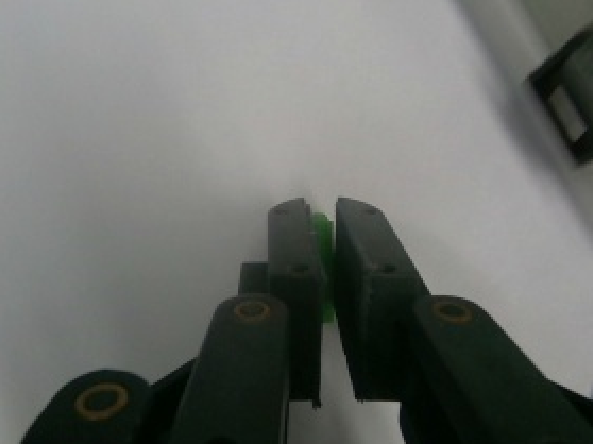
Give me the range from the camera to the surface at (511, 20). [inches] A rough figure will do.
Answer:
5 in
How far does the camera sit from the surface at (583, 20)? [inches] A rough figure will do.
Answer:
4 in
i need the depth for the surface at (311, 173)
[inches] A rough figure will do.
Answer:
5 in
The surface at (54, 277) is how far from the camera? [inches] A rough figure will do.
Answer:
5 in
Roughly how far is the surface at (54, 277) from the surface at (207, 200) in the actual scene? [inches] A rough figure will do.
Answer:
2 in
